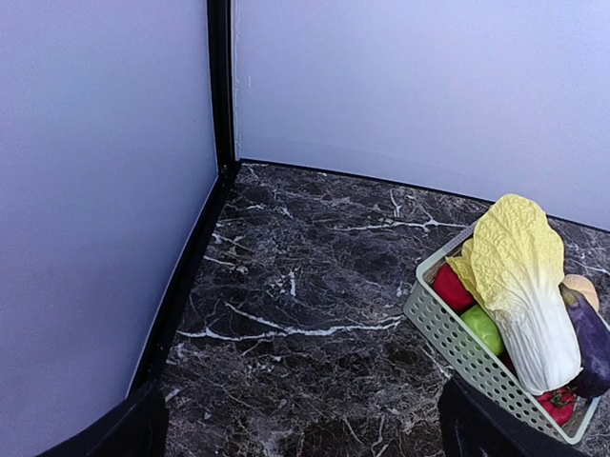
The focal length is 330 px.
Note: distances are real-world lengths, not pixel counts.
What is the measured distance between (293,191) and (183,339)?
30.5 cm

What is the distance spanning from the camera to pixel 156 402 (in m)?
0.087

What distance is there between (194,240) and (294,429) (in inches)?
11.90

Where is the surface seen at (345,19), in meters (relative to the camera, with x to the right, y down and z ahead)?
(0.074, -0.321, 0.424)

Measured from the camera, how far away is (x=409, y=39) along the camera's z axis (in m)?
0.428

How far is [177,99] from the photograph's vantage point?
397 millimetres

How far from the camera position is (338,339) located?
0.383 meters

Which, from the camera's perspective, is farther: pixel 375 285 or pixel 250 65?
pixel 250 65

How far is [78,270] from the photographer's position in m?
0.241

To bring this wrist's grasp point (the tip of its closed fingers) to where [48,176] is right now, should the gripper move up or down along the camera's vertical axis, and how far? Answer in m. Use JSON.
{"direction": "up", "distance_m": 0.094}

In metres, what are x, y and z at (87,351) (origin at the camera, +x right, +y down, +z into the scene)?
(-0.199, 0.116, 0.252)

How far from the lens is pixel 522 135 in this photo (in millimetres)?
498

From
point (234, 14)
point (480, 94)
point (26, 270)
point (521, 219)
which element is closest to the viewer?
point (26, 270)

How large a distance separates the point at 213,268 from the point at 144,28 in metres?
0.317

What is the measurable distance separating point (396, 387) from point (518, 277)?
0.610ft

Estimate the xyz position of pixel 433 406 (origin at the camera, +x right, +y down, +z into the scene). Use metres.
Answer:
(0.161, 0.208, 0.325)

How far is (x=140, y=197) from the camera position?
13.48 inches

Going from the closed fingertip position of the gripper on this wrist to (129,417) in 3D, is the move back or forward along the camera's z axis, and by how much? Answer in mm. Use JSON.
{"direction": "back", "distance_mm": 23}

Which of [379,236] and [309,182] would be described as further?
[309,182]

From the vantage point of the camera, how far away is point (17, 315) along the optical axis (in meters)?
0.167

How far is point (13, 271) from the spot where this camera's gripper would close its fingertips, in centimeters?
21.2

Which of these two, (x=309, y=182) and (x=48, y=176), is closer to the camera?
(x=48, y=176)

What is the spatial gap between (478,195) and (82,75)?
2.281ft

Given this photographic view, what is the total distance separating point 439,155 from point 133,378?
61.6 cm

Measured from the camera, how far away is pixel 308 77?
504mm

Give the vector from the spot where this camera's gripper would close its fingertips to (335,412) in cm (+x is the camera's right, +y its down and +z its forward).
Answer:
(3.9, 14.7, 22.8)

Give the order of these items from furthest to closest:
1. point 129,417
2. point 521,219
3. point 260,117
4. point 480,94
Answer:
point 260,117, point 480,94, point 521,219, point 129,417
